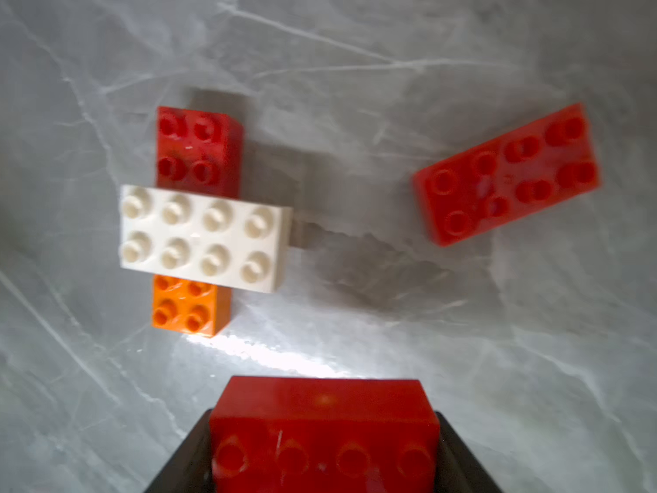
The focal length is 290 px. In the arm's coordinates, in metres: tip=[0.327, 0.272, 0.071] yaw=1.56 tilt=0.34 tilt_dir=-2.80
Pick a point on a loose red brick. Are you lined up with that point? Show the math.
Loose red brick: at (508, 175)
Spot straight below the gripper: (328, 427)
Offset right in the picture ≈ 0.065 m
Offset up in the picture ≈ 0.079 m
Picture right, in the arm's axes = (cos(yaw), sin(yaw)) = (cos(1.56), sin(1.56)) = (0.011, 1.000)
Picture up, in the arm's axes = (-sin(yaw), cos(yaw)) = (-1.000, 0.011)
Move = offset right × picture right + offset up × picture up = 0.065 × (0.011, 1.000) + 0.079 × (-1.000, 0.011) = (-0.078, 0.066) m
New position = tip + move = (0.327, 0.272) + (-0.078, 0.066) = (0.249, 0.338) m
Length of the move = √((-0.078)² + 0.066²) = 0.102 m
Lined up (within 0.02 m)? 0.102 ≥ 0.02, so no
